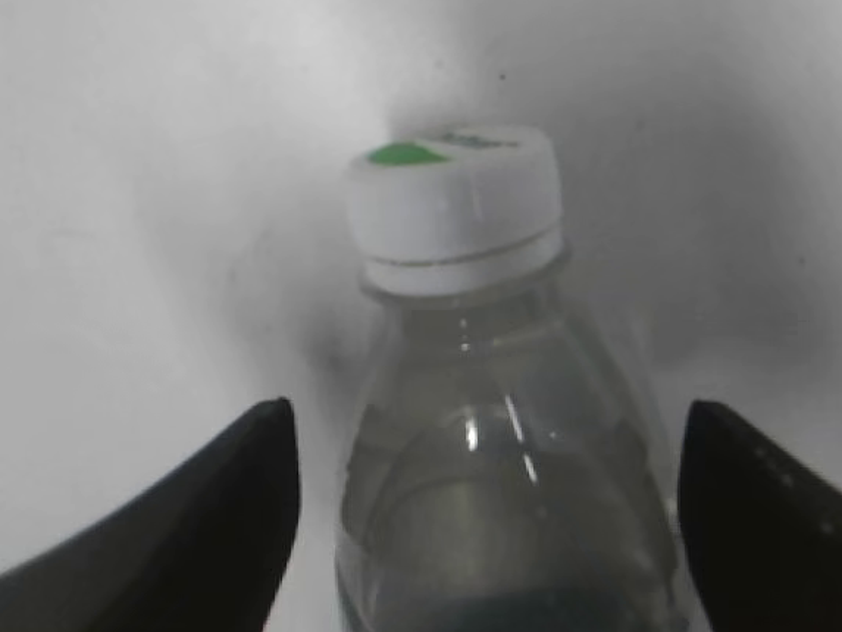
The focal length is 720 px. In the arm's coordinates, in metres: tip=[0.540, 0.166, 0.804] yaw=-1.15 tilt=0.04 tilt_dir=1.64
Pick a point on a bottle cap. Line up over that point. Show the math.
Bottle cap: pixel (456, 212)
Where the gripper would land: (483, 451)
Gap right in the image ~ -0.006 m
Gap up in the image ~ 0.039 m
Image right, in the arm's axes = (cos(yaw), sin(yaw)) = (cos(-1.15), sin(-1.15)) = (0.408, -0.913)
Image up, in the arm's axes = (-sin(yaw), cos(yaw)) = (0.913, 0.408)
Move = gap right * image right + gap up * image up = -0.006 * (0.408, -0.913) + 0.039 * (0.913, 0.408) = (0.033, 0.021) m
Goal = tip + move = (0.540, 0.166) + (0.033, 0.021) = (0.573, 0.187) m
Length of the move = sqrt(0.033**2 + 0.021**2) = 0.039 m
Lined up already (within 0.02 m)? 0.039 >= 0.02, so no
